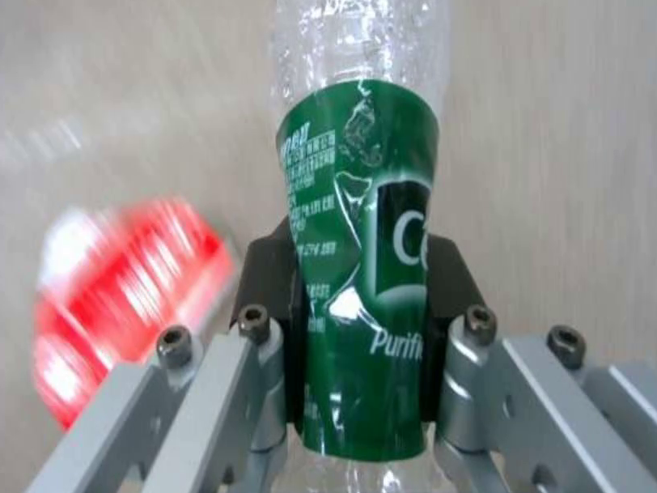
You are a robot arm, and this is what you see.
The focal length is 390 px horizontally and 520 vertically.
Between the spot at pixel <139, 69> and the spot at pixel <184, 160>, which is further from where the shot was taken? Reply in plain English.
Answer:
The spot at pixel <139, 69> lies farther out.
Is the spot at pixel <645, 210> at a shallower depth than the spot at pixel <184, 42>?
Answer:
Yes
Check: the spot at pixel <200, 171> nearer than 26 inches to camera?
Answer:
Yes
Less than 9 inches from the camera: is that where the spot at pixel <612, 114> is?
Answer:
No
Based on this photo, what's the distance between the spot at pixel <139, 69> and the spot at pixel <184, 42>? Reply in plain English.
Answer:
Looks like 2.5 inches.
How far would I have to move to get from the spot at pixel <200, 171> to the spot at pixel <645, 210> in a straight line? Reply in plain English.
Answer:
14.8 inches or so.
From the spot at pixel <487, 97>, how far is the spot at pixel <184, 160>? Reply in plain English.
Answer:
Just about 11.9 inches.
How far does the spot at pixel <487, 97> lie from the point of view of this shot? Reply in plain English.
Answer:
Roughly 14.0 inches from the viewpoint.
